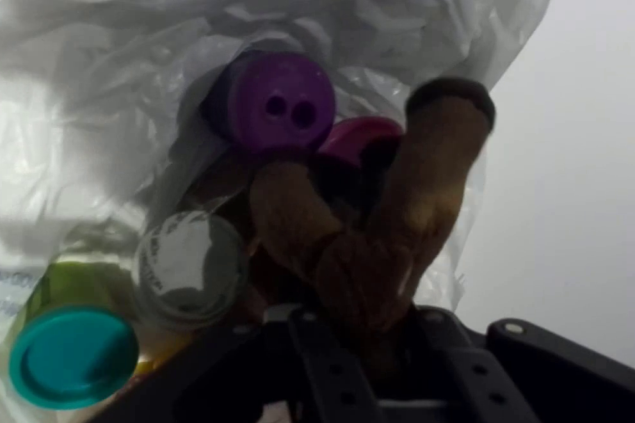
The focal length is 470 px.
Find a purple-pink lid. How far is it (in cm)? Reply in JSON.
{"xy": [281, 95], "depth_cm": 19.0}
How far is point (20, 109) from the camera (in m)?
0.18
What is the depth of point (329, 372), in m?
0.10
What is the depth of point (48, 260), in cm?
20.6
